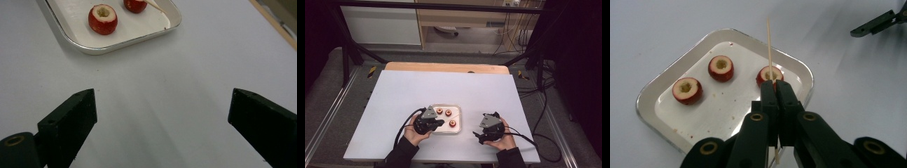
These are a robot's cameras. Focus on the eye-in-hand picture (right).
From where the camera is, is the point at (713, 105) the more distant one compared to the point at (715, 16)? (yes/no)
no

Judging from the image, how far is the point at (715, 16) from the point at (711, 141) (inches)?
9.5 inches

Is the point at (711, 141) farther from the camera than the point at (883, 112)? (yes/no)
no

